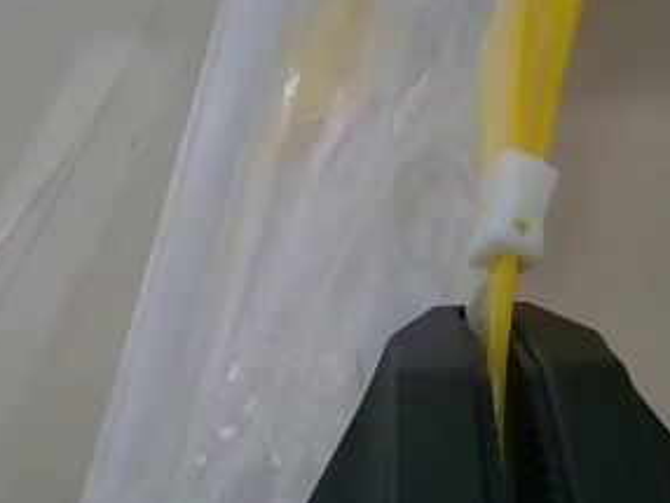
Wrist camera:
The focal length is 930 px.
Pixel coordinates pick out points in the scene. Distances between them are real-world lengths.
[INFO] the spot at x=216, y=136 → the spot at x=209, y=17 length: 5.3 centimeters
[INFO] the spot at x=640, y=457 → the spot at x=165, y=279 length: 17.1 centimeters
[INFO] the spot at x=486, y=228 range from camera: 9.4 centimeters
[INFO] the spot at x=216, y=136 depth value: 24.5 centimeters
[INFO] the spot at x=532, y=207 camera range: 9.6 centimeters
